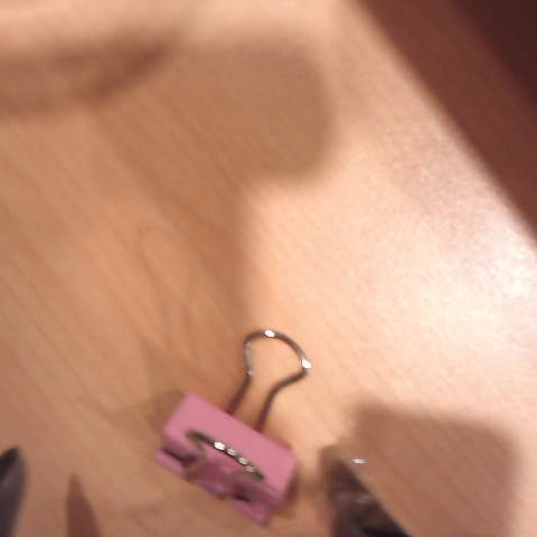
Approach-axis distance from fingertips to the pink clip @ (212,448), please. ~0.006 m
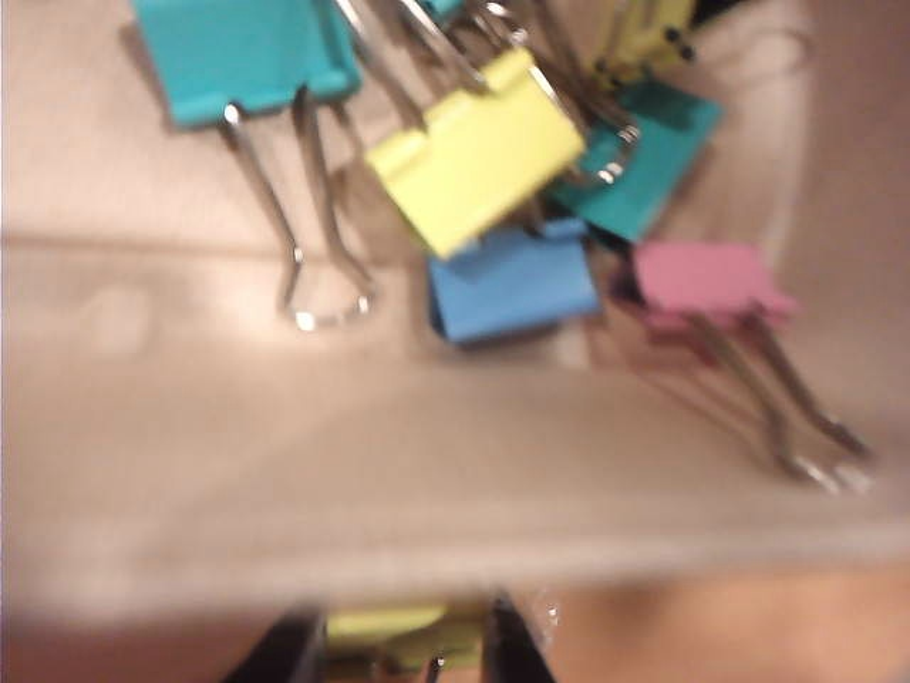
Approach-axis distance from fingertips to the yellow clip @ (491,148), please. ~0.026 m
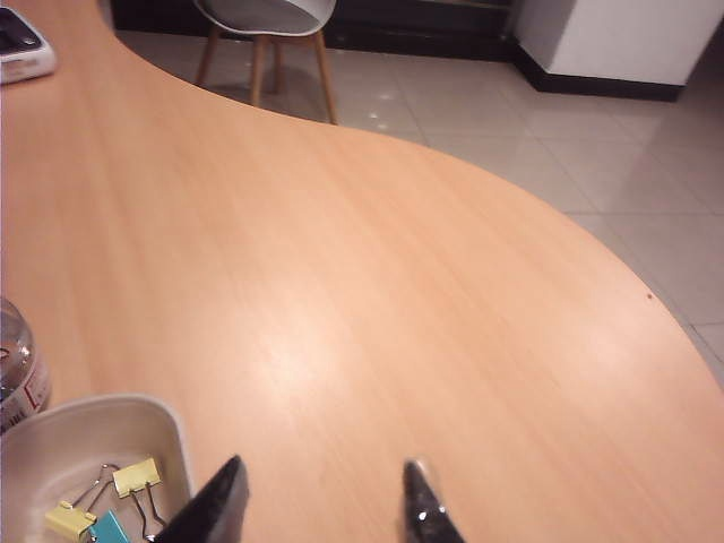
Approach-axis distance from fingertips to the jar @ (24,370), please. ~0.189 m
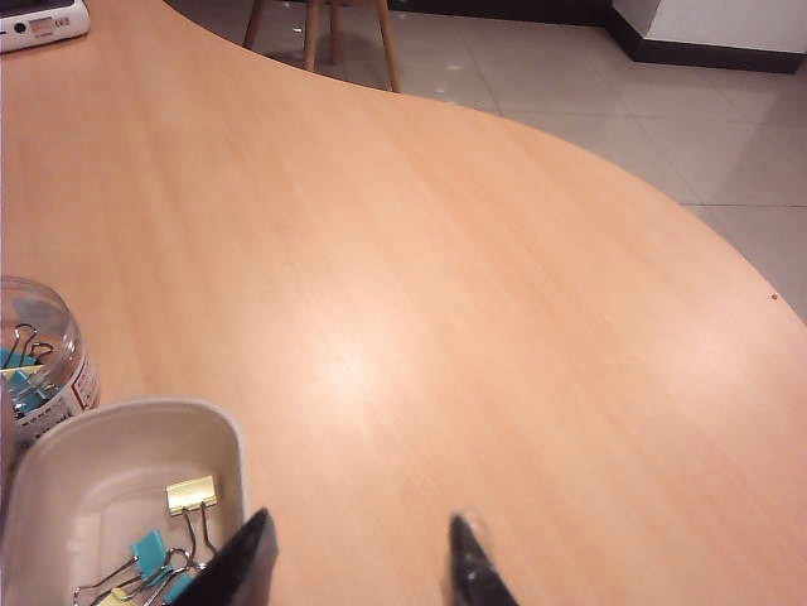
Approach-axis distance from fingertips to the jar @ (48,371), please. ~0.186 m
